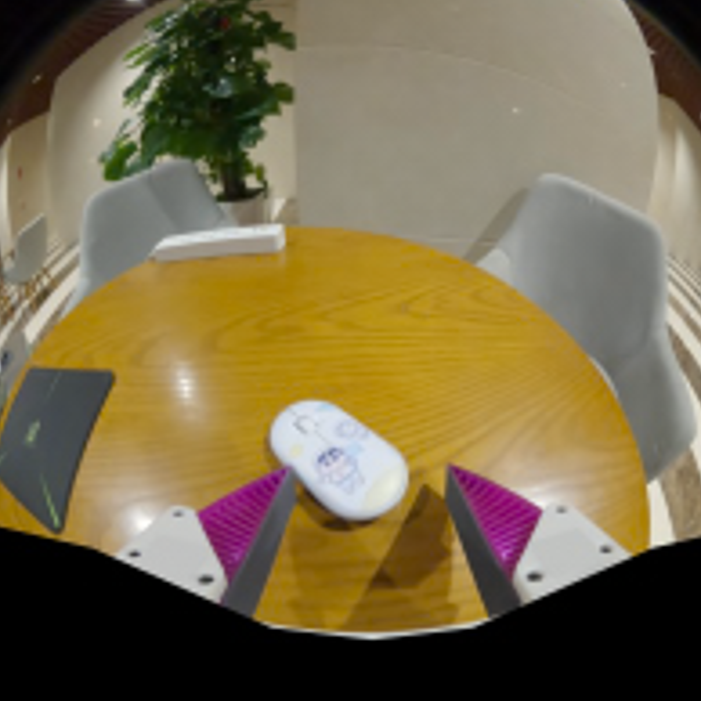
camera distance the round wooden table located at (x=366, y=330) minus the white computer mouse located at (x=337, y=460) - 0.134 m
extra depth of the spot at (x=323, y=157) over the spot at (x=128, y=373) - 0.487 m
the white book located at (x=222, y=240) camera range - 0.444 m
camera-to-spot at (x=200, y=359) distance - 0.289 m
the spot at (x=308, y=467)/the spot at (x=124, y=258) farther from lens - the spot at (x=124, y=258)
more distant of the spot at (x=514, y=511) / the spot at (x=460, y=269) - the spot at (x=460, y=269)
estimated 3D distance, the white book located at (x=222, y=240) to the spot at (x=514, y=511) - 0.494 m
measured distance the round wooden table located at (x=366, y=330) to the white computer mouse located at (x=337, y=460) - 0.161 m
